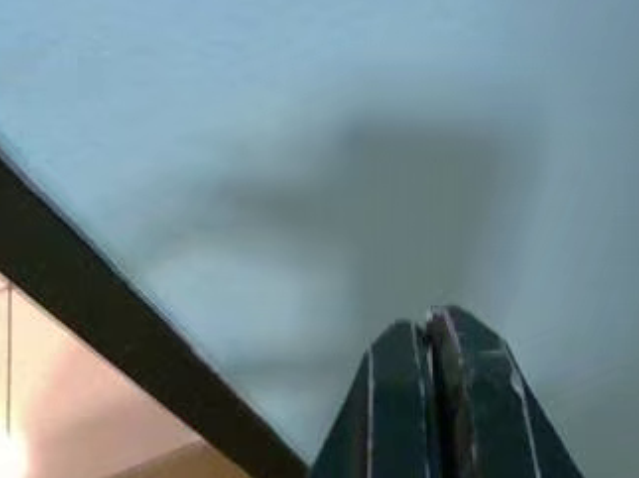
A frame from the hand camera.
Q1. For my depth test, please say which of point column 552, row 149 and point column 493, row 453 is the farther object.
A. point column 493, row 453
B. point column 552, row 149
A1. B

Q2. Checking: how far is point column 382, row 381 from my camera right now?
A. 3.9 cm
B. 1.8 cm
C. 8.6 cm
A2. C

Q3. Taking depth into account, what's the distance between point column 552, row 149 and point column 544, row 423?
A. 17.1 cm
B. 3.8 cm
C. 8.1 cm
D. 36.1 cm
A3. A

